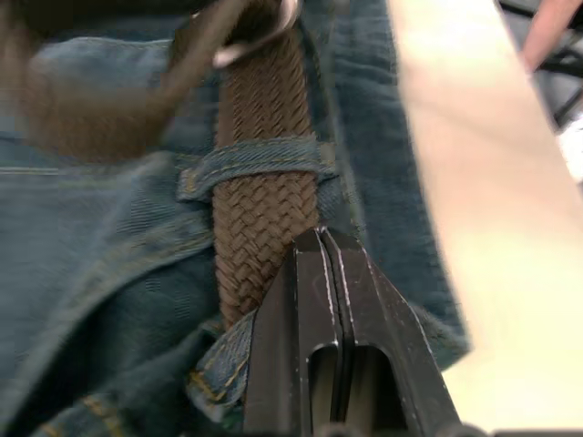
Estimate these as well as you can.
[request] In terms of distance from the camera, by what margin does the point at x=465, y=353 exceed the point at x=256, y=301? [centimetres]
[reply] About 2.2 cm.
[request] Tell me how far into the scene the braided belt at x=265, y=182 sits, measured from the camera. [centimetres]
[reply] About 10.0 cm.
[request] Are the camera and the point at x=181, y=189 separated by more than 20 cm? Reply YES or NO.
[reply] NO.
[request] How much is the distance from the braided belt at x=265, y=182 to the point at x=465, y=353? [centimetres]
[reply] About 7.8 cm.
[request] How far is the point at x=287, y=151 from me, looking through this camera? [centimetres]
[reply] About 10.5 cm.
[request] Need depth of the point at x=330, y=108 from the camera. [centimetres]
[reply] About 13.9 cm.
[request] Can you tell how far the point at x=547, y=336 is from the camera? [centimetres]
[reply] About 11.5 cm.
